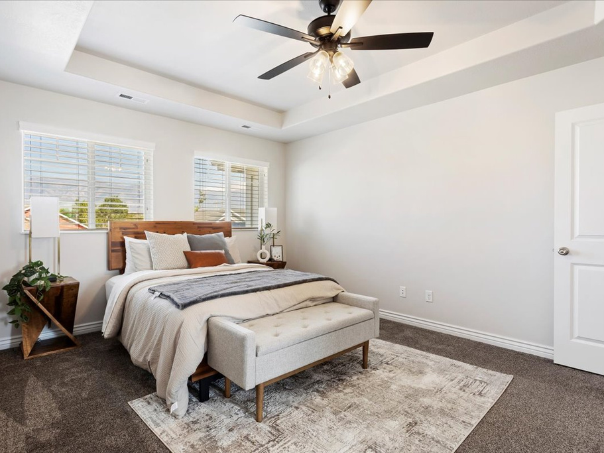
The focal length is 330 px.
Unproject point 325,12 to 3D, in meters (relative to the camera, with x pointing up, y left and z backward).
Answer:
(1.46, -0.16, -2.25)

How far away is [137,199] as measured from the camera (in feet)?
13.0

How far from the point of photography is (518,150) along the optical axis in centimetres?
307

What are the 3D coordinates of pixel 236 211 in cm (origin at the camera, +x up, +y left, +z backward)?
(23, 100, -500)

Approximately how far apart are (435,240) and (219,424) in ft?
9.18

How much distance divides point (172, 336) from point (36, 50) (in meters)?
2.42

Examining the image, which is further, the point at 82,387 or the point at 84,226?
the point at 84,226

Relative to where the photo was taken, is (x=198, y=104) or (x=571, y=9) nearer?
(x=571, y=9)

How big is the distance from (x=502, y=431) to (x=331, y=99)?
3473mm

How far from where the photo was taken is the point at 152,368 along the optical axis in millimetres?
2305

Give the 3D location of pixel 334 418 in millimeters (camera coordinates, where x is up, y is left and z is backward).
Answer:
(-1155, -195, -1986)

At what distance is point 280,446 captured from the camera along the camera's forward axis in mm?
1744

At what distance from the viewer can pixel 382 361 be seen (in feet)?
9.27

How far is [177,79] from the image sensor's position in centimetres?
354

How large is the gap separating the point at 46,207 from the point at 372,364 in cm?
324

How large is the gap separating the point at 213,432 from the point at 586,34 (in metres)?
3.56

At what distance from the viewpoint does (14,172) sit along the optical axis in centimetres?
315

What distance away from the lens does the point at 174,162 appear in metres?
4.23

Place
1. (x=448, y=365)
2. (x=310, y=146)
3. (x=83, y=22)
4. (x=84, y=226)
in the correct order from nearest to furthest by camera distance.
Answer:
(x=83, y=22) < (x=448, y=365) < (x=84, y=226) < (x=310, y=146)

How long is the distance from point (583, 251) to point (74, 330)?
4813 mm

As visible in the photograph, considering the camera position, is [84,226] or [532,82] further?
[84,226]

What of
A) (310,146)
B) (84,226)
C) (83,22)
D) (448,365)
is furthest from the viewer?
(310,146)

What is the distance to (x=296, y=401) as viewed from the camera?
217cm
